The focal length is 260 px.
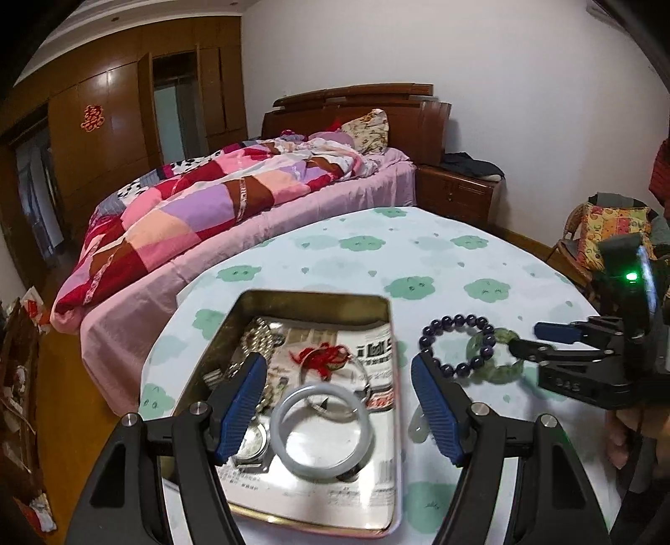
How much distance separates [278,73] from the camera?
6.870 ft

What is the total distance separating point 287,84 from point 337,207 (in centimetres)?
221.5

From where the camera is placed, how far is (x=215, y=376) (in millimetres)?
182

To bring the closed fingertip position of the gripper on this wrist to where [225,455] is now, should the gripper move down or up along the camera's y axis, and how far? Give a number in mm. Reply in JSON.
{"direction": "down", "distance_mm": 17}

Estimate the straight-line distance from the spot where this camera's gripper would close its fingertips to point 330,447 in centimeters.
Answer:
8.6

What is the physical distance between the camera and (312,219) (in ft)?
3.321

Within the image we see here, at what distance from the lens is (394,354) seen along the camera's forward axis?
0.177m

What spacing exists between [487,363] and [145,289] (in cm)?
80.5

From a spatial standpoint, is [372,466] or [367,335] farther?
[367,335]

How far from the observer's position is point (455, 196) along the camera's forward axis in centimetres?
139.0

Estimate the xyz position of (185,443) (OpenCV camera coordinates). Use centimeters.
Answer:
(-4.5, 4.5, 5.6)

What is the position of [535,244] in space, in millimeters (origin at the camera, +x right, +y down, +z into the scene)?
(1434, -321, 1450)

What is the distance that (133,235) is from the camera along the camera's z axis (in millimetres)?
635

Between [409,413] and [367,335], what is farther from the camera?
[367,335]

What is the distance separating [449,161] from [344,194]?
88.7 cm

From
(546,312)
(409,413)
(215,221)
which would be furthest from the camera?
(215,221)

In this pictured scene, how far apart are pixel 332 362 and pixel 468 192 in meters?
1.494

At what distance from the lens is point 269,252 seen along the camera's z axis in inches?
14.96

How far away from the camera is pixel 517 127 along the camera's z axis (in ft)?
3.724

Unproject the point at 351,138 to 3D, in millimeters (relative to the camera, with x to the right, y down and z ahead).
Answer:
(92, -1018, 1536)

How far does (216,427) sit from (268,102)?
340.0 cm

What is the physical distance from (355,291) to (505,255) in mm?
258

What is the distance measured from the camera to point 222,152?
5.828ft

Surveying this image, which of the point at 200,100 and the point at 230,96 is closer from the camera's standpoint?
the point at 200,100

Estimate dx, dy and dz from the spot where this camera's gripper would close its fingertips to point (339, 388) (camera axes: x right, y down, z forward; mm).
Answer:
(1, 38, 49)

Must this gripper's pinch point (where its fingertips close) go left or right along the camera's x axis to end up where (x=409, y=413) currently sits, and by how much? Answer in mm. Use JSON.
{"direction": "right", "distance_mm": 58}

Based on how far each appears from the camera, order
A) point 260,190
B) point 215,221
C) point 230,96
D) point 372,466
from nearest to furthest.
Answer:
point 372,466 → point 215,221 → point 260,190 → point 230,96
